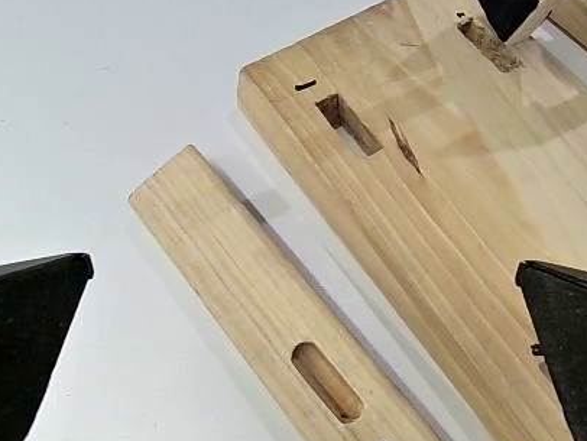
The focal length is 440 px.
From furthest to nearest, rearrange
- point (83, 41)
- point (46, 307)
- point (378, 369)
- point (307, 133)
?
1. point (83, 41)
2. point (307, 133)
3. point (378, 369)
4. point (46, 307)

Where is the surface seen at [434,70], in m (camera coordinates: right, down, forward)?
(0.067, -0.071, 0.208)

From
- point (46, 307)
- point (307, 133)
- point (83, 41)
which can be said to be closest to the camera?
point (46, 307)

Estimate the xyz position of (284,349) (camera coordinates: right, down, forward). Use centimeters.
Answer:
(-0.3, 4.6, 15.5)

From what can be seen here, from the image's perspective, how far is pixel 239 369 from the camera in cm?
17.1

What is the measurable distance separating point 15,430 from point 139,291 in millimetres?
112

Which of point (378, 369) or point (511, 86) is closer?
point (378, 369)

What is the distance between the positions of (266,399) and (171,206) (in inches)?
3.32

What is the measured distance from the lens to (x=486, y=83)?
0.206m

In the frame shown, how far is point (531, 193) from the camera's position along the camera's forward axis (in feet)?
0.599

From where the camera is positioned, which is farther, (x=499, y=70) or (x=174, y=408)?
(x=499, y=70)

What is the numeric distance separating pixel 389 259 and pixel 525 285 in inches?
3.32

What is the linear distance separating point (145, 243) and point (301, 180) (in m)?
0.073

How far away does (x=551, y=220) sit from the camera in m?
0.178

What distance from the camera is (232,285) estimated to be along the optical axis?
0.540 feet

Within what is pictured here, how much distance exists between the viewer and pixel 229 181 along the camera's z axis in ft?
0.682

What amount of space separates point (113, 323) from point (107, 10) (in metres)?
0.174

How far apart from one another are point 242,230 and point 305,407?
0.069 m

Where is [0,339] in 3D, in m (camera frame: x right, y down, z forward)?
(-0.046, 0.019, 0.071)

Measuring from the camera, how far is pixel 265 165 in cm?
21.2

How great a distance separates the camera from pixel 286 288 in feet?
0.538

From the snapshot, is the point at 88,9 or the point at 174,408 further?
the point at 88,9

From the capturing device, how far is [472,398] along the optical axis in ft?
0.533
